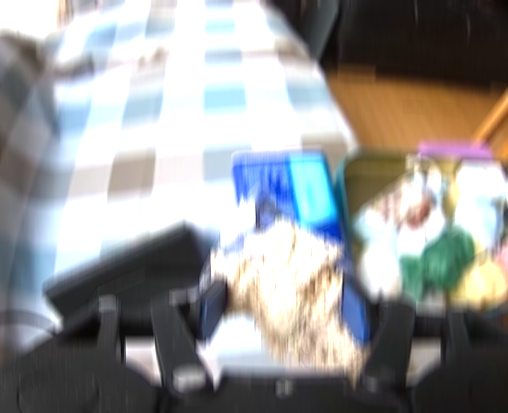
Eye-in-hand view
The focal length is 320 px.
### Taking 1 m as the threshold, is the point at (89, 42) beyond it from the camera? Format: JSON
{"value": false}

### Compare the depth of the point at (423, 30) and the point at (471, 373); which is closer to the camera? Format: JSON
{"value": "point at (471, 373)"}

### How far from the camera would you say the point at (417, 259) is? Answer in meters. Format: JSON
{"value_m": 0.257}

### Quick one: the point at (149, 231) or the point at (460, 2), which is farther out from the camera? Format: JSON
{"value": "point at (460, 2)"}

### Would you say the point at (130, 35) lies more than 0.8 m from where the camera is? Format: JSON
{"value": false}

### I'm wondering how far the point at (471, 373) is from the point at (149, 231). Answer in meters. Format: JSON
{"value_m": 0.328}

